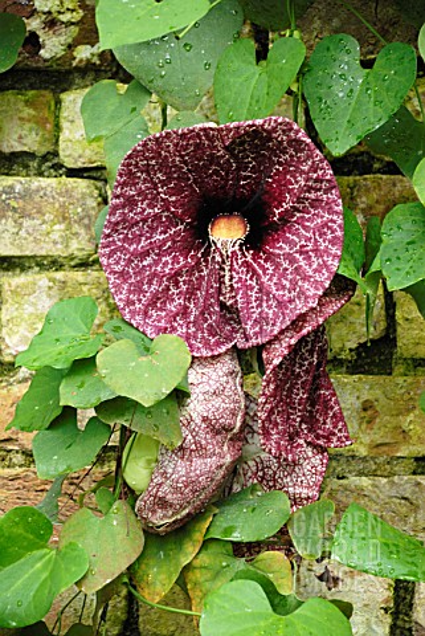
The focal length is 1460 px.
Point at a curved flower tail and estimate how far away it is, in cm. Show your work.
Pixel: (199, 445)
Edge pixels: (162, 533), (235, 351)
Size in pixels = √((235 - 162)² + (533 - 351)²) = 196 px
Actual size ≈ 14.1 cm
Depth = focal length × actual size / size in pixels = 1460 × 14.1 / 196 = 105.0 cm
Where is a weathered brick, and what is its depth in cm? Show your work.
Pixel: (76, 134)
Edge pixels: (68, 92), (84, 167)
Size in pixels = √((84 - 68)² + (167 - 92)²) = 77 px
Actual size ≈ 6.5 cm
Depth = focal length × actual size / size in pixels = 1460 × 6.5 / 77 = 123.2 cm
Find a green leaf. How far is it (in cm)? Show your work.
Pixel: (355, 89)
Edge pixels: (315, 125), (405, 44)
Size in pixels = √((405 - 315)² + (125 - 44)²) = 121 px
Actual size ≈ 8.9 cm
Depth = focal length × actual size / size in pixels = 1460 × 8.9 / 121 = 107.4 cm
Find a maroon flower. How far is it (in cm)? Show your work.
Pixel: (221, 233)
Edge pixels: (115, 300), (327, 167)
Size in pixels = √((327 - 115)² + (300 - 167)²) = 250 px
Actual size ≈ 18.3 cm
Depth = focal length × actual size / size in pixels = 1460 × 18.3 / 250 = 106.9 cm
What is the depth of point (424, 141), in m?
1.132
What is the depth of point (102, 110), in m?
1.103
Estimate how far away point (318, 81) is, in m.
1.089
